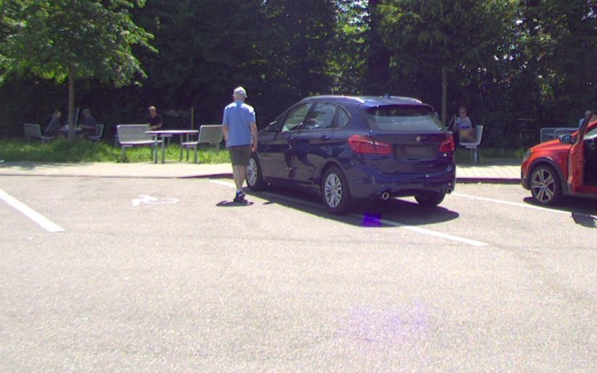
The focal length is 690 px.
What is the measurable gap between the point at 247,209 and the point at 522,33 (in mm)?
20111

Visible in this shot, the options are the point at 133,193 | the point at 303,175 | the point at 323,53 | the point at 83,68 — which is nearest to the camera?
the point at 303,175

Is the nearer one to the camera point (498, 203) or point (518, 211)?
point (518, 211)

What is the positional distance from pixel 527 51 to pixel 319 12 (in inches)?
321

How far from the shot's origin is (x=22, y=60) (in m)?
19.4

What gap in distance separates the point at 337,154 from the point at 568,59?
1662cm

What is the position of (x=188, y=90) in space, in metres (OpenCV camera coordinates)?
(-4.39, -3.73, 28.18)

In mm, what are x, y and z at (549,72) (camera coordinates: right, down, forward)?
(8950, -3851, 23638)

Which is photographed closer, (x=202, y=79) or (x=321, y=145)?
(x=321, y=145)

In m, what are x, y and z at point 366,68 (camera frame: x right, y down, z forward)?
(3.19, -5.27, 31.67)

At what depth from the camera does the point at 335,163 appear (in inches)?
378

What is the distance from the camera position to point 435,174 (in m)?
9.10

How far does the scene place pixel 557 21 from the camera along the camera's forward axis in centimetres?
2510

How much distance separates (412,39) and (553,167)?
9.01 meters

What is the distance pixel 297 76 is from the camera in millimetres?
27955

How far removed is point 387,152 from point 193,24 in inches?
786

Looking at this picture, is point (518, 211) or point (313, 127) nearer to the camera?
point (518, 211)

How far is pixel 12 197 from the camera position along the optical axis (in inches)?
434

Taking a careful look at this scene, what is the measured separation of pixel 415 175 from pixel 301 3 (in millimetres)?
20843

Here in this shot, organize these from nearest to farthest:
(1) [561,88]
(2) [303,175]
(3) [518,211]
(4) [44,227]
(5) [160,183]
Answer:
1. (4) [44,227]
2. (3) [518,211]
3. (2) [303,175]
4. (5) [160,183]
5. (1) [561,88]

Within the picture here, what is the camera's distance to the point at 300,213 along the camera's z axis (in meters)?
9.27

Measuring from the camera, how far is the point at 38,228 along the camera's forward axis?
27.6ft

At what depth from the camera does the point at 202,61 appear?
27077 millimetres
